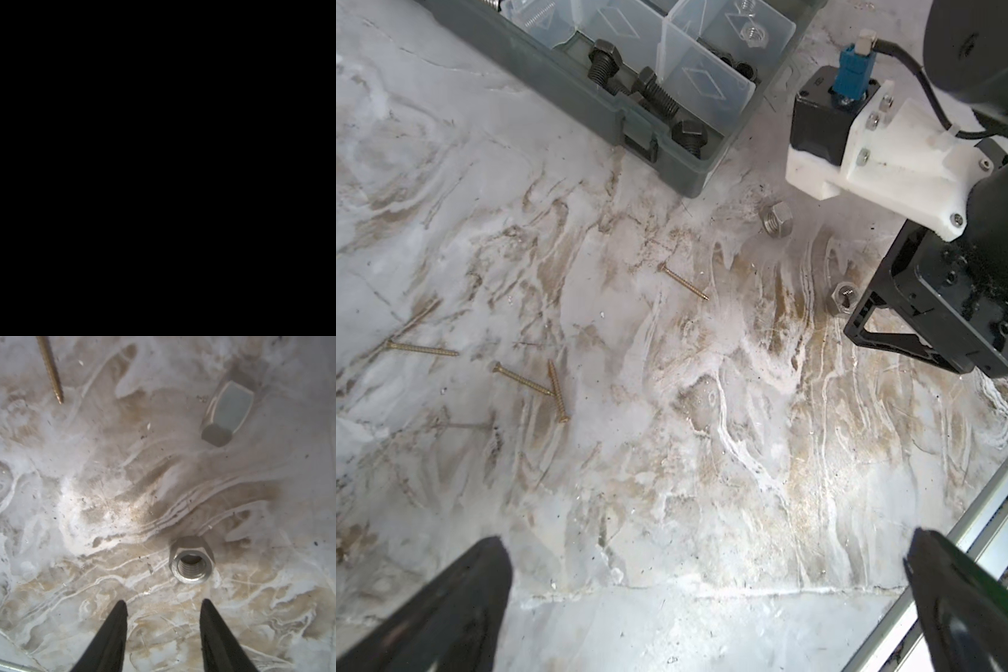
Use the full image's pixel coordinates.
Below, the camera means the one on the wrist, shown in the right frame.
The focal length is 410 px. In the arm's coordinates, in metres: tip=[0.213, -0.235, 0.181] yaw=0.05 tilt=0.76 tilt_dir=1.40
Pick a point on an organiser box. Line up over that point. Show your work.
Organiser box: pixel (548, 75)
Spot straight below the gripper: (652, 492)
Gap right in the image ≈ -0.082 m
Gap up in the image ≈ 0.249 m
Image right, in the arm's axes = (cos(yaw), sin(yaw)) = (cos(0.05), sin(0.05)) = (0.999, 0.050)
Image up, in the arm's axes = (-sin(yaw), cos(yaw)) = (-0.050, 0.999)
Move = gap right · image right + gap up · image up = -0.082 · (0.999, 0.050) + 0.249 · (-0.050, 0.999) = (-0.094, 0.245) m
New position = tip + move = (0.213, -0.235) + (-0.094, 0.245) = (0.119, 0.010) m
Distance to move = √((-0.094)² + 0.245²) = 0.262 m
Lined up to begin with (within 0.02 m)? 0.262 ≥ 0.02, so no
